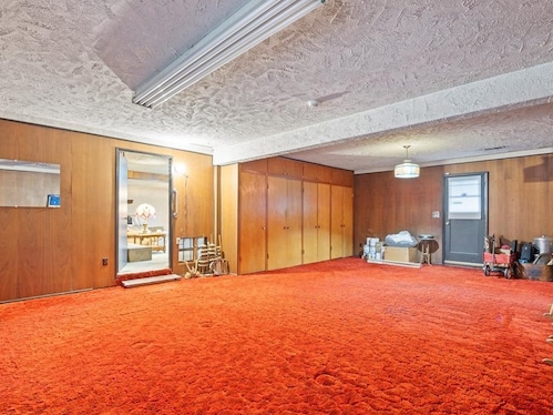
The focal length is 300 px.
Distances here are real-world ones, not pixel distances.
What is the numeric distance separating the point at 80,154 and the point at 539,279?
8484 millimetres

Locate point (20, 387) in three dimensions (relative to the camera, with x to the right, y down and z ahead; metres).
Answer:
(-1.81, 1.28, 2.18)

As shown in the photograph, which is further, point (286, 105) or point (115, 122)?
point (115, 122)

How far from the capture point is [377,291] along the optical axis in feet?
15.5

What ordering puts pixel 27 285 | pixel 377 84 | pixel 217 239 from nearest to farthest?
pixel 377 84 → pixel 27 285 → pixel 217 239

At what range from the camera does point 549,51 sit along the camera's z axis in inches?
93.5

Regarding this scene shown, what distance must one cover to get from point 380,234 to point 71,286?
7311mm

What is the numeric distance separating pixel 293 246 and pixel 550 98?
5.40m

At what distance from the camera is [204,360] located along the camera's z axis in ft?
8.29

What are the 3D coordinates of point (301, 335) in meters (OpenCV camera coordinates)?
(0.26, 1.29, 2.99)

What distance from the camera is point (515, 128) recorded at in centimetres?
455

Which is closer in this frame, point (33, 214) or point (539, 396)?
point (539, 396)

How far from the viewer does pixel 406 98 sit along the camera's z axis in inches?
133

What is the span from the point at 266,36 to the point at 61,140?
4213mm

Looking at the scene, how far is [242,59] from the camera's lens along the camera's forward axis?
2.64 metres

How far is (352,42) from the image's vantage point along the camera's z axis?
234 cm

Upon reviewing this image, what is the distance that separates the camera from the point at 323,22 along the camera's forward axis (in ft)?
6.87

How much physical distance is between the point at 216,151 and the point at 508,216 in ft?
21.5

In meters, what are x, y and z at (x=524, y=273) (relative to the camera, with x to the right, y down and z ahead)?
(4.95, 1.31, 5.78)

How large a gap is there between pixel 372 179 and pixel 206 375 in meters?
7.66

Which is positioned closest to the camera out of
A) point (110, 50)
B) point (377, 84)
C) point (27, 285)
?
point (110, 50)

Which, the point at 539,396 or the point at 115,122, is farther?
the point at 115,122

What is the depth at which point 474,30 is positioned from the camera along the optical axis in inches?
84.1
